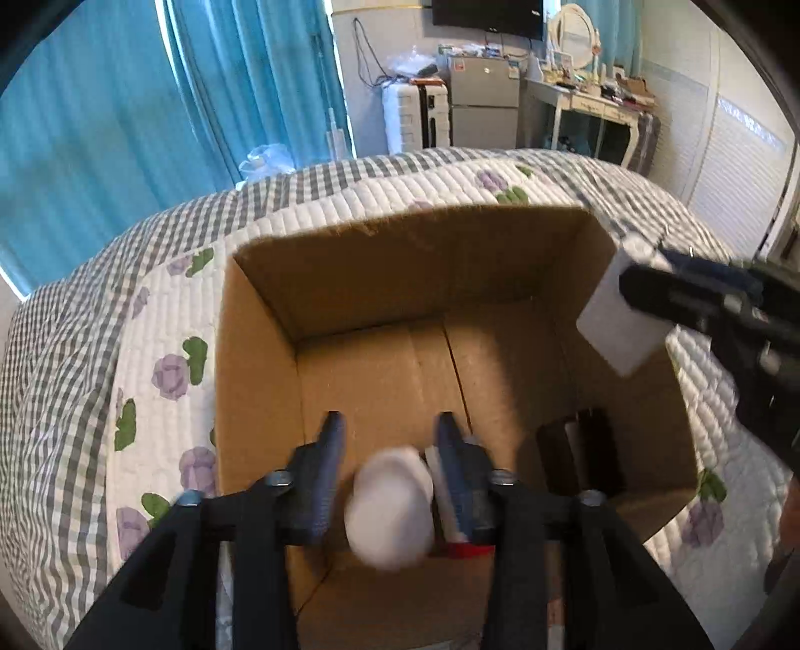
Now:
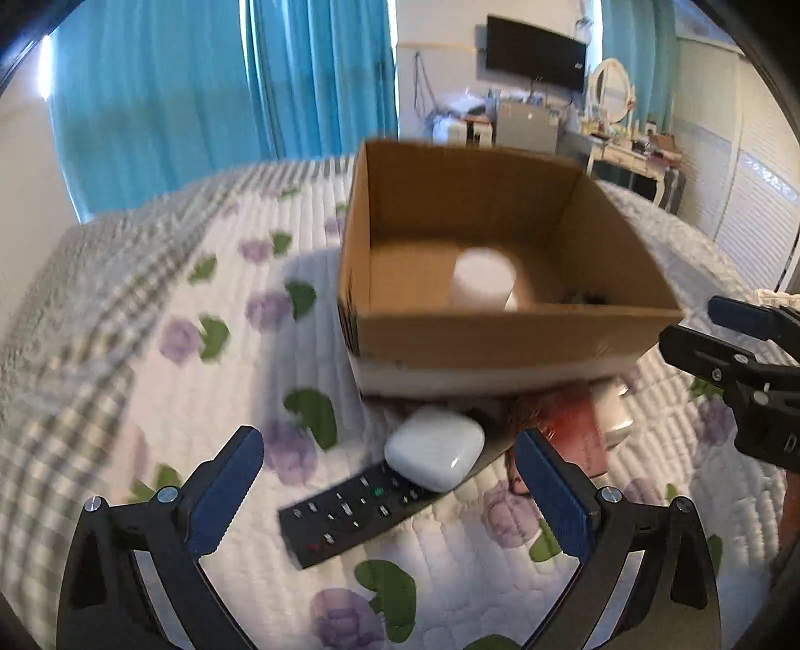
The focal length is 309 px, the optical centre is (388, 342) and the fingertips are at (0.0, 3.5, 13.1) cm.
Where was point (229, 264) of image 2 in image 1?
[148, 404]
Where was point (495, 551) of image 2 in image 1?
out of view
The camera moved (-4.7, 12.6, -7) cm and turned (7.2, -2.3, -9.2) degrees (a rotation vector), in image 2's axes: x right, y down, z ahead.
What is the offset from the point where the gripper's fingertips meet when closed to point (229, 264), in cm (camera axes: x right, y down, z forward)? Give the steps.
Same point in image 1: (148, 404)
Lens distortion: too large to triangulate
Depth by eye ≈ 27.4 cm
Right of the camera ≈ -15.9 cm
Down from the camera ≈ -7.9 cm
From the fingertips = (right, down, depth) - fingertips = (-15.9, -7.9, 27.4) - (0.0, 3.5, 13.1) = (-15.9, -11.4, 14.3) cm
Would closing now pinch that exact spot? no
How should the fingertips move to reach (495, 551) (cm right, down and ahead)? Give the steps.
Same point in image 1: out of view, so can't triangulate
Depth by eye ≈ 14.2 cm
Right of the camera ≈ 6.3 cm
Down from the camera ≈ 12.2 cm
From the fingertips = (right, down, depth) - fingertips = (6.3, 12.2, 14.2) - (0.0, 3.5, 13.1) = (6.3, 8.7, 1.1) cm
Would closing now pinch that exact spot? no
